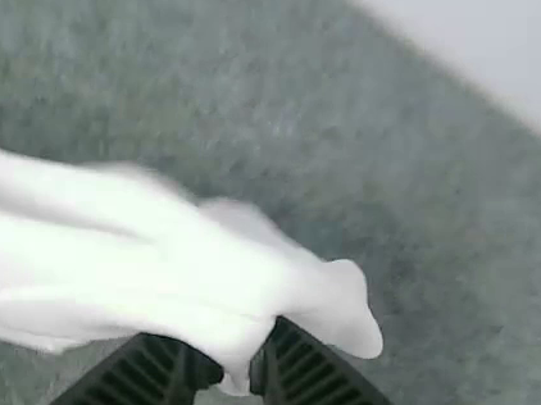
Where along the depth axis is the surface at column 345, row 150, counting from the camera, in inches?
About 15 inches.
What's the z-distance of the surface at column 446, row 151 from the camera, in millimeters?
About 408 millimeters.
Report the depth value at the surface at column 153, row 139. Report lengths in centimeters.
About 35 centimeters.
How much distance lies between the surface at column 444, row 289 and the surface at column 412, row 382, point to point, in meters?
About 0.06 meters.
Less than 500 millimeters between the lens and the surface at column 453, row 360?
Yes.
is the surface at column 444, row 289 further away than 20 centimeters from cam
Yes.
